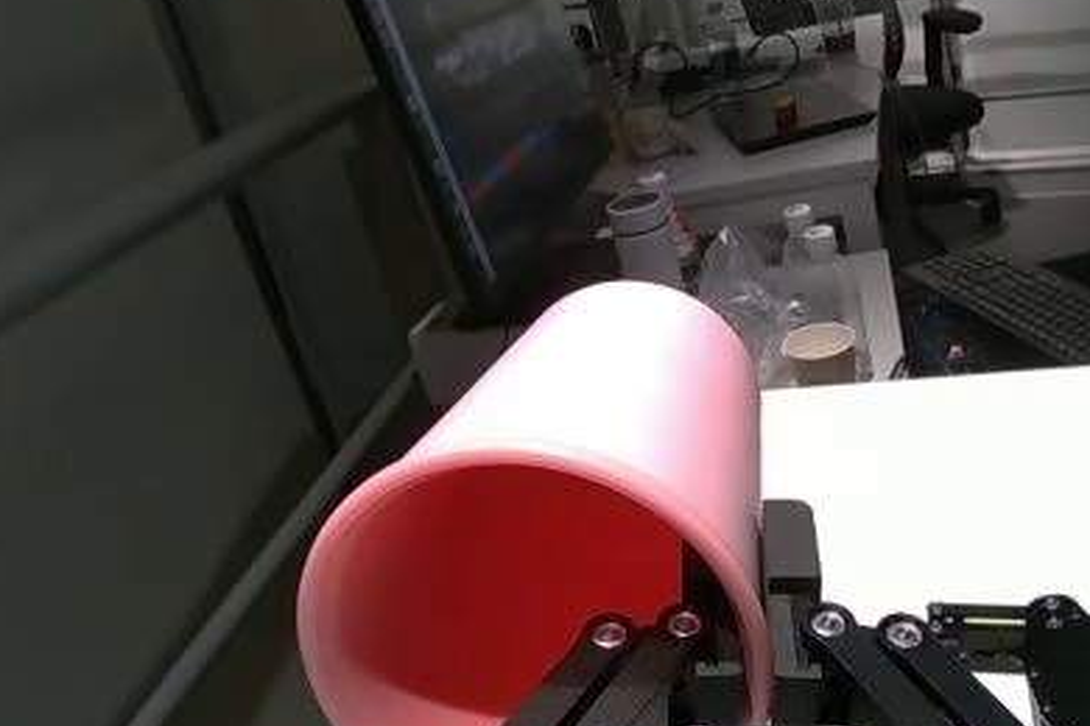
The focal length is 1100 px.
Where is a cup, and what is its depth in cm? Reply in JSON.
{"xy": [820, 350], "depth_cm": 115.2}
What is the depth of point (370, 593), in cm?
17.3
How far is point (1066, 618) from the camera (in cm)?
37.9
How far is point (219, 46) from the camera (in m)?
1.382
